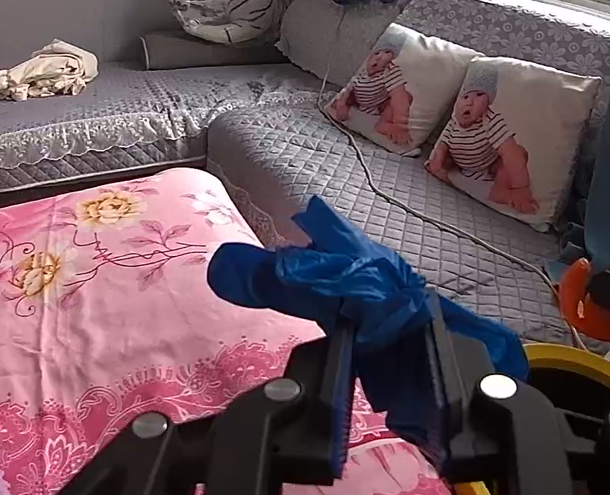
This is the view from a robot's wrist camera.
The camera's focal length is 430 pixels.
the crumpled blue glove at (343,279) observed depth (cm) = 10.6
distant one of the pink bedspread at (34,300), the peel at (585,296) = pink bedspread
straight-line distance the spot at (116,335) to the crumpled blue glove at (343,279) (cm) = 33.8
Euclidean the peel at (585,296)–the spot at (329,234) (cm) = 16.9
